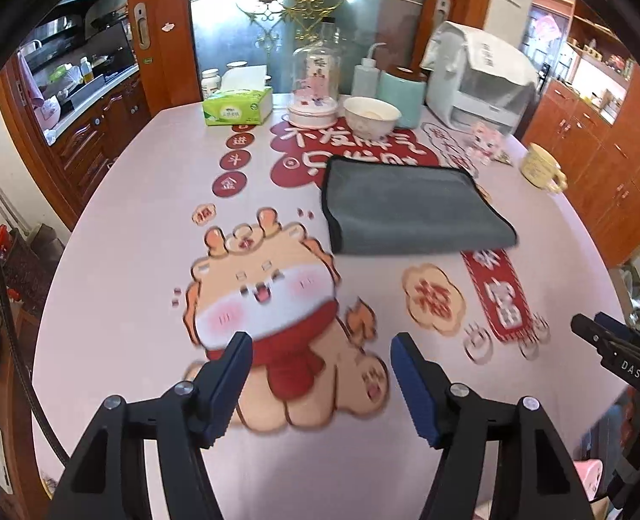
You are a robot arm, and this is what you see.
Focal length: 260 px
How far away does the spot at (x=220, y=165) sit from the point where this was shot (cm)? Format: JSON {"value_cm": 40.6}
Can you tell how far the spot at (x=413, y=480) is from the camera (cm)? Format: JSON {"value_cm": 17.4}
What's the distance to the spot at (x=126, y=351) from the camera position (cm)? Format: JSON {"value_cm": 22.3}
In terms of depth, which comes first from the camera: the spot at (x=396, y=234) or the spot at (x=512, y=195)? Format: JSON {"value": "spot at (x=396, y=234)"}
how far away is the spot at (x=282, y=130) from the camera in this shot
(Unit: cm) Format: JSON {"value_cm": 47.8}
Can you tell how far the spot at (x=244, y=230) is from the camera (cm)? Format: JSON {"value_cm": 32.7}
